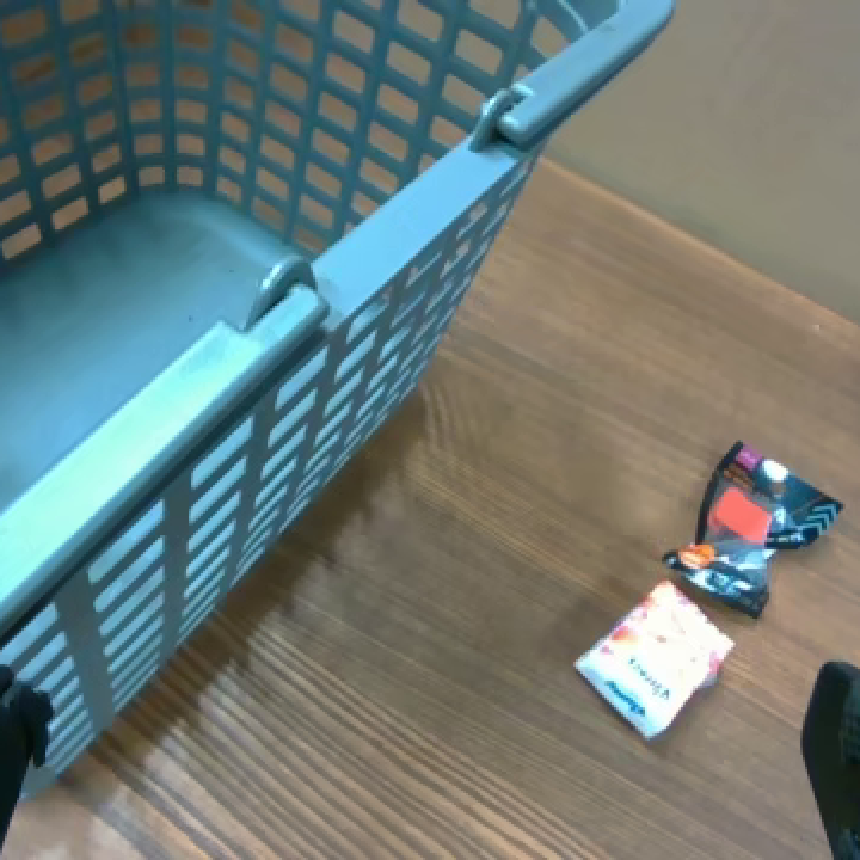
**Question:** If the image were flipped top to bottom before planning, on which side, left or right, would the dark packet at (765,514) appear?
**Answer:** right

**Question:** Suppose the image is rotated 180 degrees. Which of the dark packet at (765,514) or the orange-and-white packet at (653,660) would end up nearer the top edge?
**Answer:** the orange-and-white packet

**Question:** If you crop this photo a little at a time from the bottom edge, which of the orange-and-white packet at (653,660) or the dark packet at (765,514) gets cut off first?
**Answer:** the orange-and-white packet

